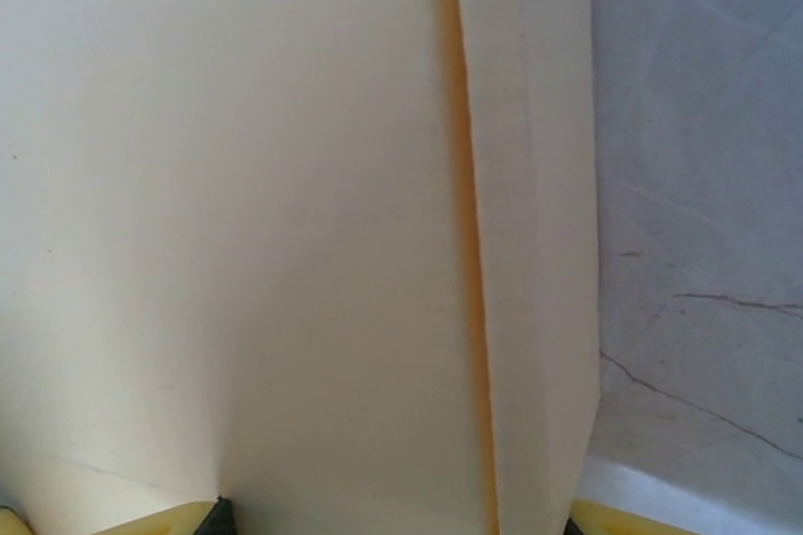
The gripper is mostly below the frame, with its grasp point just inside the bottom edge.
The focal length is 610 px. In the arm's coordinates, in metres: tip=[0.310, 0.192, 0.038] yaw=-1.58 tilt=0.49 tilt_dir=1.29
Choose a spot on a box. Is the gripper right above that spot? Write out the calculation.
Box: pixel (198, 240)
Spot straight below the gripper: (385, 532)
Gap right in the image ≈ -0.024 m
Gap up in the image ≈ 0.045 m
Image right, in the arm's axes = (cos(yaw), sin(yaw)) = (cos(-1.58), sin(-1.58)) = (-0.009, -1.000)
Image up, in the arm's axes = (-sin(yaw), cos(yaw)) = (1.000, -0.009)
Move = gap right × image right + gap up × image up = -0.024 × (-0.009, -1.000) + 0.045 × (1.000, -0.009) = (0.045, 0.024) m
Goal = tip + move = (0.310, 0.192) + (0.045, 0.024) = (0.355, 0.216) m
Distance to move = √(0.045² + 0.024²) = 0.051 m
Lined up (within 0.02 m)? 0.051 ≥ 0.02, so no
